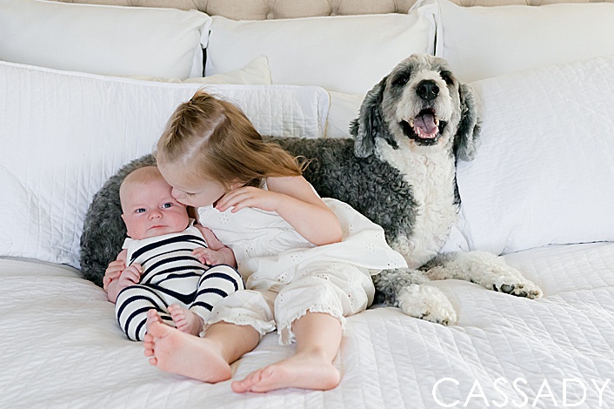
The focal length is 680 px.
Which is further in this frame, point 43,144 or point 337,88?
point 337,88

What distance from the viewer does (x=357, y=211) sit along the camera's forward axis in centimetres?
168

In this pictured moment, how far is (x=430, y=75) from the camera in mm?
1627

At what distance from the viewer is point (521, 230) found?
5.67 feet

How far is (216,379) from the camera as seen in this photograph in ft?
3.55

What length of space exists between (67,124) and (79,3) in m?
0.75

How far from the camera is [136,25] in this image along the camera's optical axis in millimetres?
2113

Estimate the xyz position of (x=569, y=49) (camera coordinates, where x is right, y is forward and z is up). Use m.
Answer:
(0.83, 2.16, 0.49)

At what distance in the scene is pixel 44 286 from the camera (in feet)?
4.87

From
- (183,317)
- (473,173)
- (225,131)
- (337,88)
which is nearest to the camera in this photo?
(183,317)

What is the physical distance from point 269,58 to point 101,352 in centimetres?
125

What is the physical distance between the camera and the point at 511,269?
1.56 metres

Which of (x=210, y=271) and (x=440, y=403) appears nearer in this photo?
(x=440, y=403)

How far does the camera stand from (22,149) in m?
1.68

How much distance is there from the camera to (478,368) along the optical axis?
110 cm

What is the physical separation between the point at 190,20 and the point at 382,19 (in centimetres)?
62

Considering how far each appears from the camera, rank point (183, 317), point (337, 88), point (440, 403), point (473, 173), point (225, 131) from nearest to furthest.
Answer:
point (440, 403) → point (183, 317) → point (225, 131) → point (473, 173) → point (337, 88)

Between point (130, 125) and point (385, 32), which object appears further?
point (385, 32)

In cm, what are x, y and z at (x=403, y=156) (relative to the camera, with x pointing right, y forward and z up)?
(24, 171, 12)

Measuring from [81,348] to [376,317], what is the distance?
555mm

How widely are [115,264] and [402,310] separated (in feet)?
2.13

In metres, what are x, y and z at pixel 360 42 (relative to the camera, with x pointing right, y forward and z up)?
(0.17, 2.14, 0.51)

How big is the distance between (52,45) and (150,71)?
0.99ft
